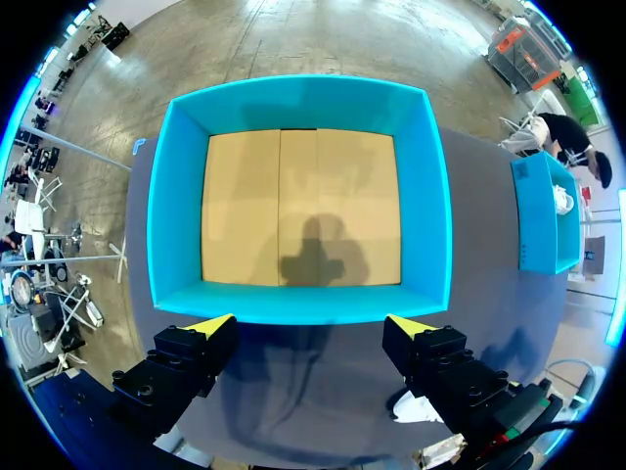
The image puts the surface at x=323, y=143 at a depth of 33.7 cm.
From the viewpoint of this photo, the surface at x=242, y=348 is 34.2 cm away.
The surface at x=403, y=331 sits 7.5 cm from the camera.
